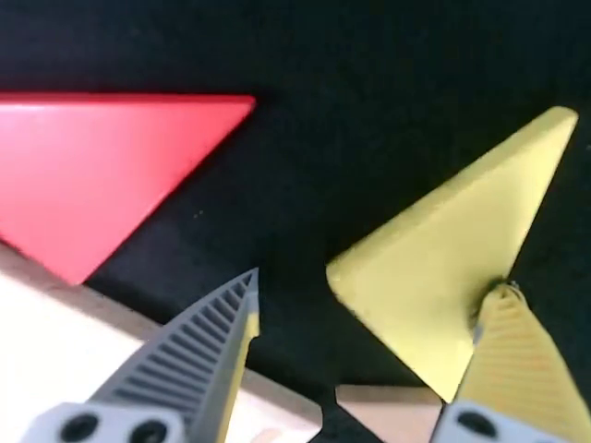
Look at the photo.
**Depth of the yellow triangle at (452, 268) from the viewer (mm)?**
120 millimeters

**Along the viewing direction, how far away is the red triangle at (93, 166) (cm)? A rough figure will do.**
10 centimeters

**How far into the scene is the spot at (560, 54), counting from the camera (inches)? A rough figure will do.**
4 inches

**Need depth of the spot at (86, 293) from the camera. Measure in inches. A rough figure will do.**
5 inches

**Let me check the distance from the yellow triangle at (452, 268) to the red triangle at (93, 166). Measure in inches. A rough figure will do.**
4 inches

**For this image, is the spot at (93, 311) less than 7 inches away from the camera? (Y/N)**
Y

